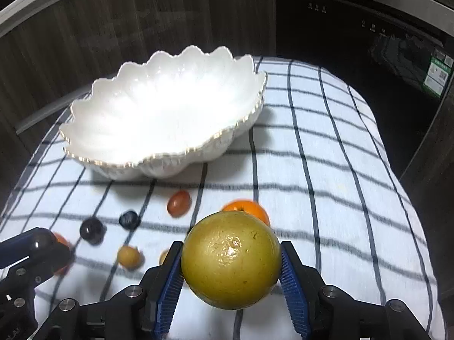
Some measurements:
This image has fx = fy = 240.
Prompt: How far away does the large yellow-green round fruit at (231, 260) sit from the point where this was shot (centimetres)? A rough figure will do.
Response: About 9 cm.

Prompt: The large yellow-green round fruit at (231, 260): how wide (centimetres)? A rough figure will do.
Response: About 4 cm.

